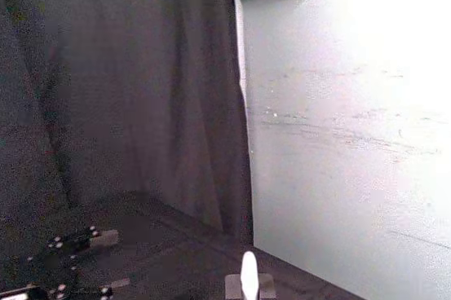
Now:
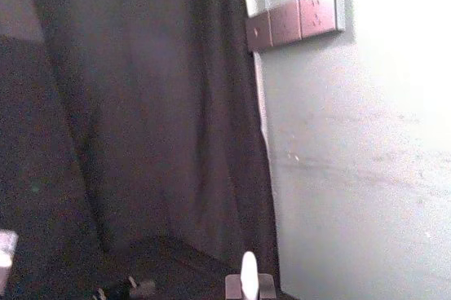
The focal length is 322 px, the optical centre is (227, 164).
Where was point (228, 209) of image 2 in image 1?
[203, 166]
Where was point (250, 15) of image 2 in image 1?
out of view
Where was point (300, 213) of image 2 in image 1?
[276, 171]
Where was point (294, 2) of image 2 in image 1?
out of view
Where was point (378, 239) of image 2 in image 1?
[351, 198]
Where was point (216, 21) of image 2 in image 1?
out of view
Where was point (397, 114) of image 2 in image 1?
[381, 68]
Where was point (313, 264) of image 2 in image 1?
[286, 223]
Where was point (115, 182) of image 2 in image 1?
[81, 133]
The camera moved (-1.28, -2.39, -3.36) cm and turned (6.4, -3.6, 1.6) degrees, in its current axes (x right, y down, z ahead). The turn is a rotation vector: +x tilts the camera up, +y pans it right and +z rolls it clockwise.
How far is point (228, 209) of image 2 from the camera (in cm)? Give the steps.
Match in image 1: (203, 166)
Lens distortion: small
Corrected for the turn = (203, 166) rotated by (-6.4, 3.6, -1.6) degrees = (224, 202)
Disparity in y = 202 - 209 = -7 px, too small to triangulate
Depth by eye ~ 96.0 cm
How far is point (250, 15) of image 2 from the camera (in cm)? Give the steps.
Match in image 1: out of view, so can't triangulate
Depth by eye ~ 84.8 cm
